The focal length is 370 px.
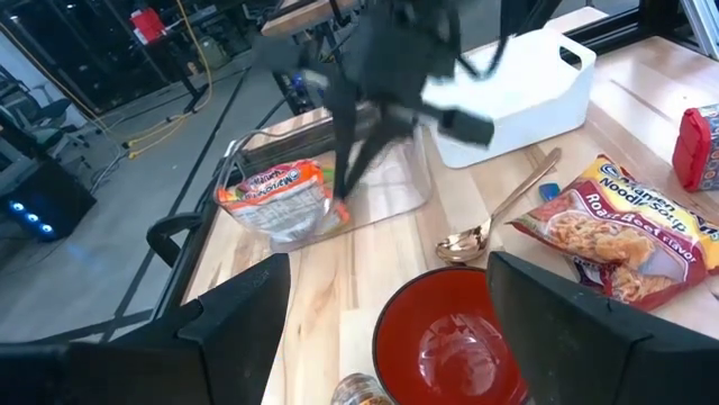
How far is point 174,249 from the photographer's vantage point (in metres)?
0.584

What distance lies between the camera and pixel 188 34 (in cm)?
409.1

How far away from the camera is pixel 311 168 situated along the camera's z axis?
39.5 cm

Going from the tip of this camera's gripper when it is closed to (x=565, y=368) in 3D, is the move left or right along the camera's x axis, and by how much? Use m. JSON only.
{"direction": "right", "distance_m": 0.031}

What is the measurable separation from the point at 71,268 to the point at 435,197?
3.043 metres

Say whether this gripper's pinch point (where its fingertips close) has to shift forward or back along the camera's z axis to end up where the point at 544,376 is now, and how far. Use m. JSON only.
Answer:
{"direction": "back", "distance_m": 0.029}

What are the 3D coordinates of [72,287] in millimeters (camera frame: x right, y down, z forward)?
(-1904, 534, 2364)

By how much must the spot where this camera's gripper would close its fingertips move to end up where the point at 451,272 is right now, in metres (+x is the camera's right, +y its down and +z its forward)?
(0.059, 0.032, 0.172)

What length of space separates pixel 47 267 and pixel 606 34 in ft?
11.606

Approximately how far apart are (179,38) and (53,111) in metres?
1.695

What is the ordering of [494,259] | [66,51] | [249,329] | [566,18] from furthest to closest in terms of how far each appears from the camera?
[66,51] > [566,18] > [494,259] > [249,329]

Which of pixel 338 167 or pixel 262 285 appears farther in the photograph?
pixel 338 167

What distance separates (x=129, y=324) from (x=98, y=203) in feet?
6.412

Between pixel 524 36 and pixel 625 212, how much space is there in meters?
0.317

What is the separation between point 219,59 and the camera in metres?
4.619

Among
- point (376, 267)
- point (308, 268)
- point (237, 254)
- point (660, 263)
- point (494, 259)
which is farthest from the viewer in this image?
point (237, 254)

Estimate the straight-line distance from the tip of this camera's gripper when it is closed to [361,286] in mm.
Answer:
288

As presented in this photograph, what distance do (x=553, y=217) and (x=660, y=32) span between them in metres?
0.427

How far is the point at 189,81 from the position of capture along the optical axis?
438.7 cm

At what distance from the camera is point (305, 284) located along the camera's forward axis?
0.422 meters

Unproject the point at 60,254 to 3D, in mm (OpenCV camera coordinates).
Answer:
(-2336, 376, 2781)

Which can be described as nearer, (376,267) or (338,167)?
(338,167)

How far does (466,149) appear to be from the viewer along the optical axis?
0.446 meters

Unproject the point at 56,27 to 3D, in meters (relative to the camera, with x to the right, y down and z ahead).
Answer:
(-3.390, -1.981, 3.996)

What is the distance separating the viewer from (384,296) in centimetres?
36.8

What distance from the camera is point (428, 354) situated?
271 mm

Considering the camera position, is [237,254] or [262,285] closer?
[262,285]
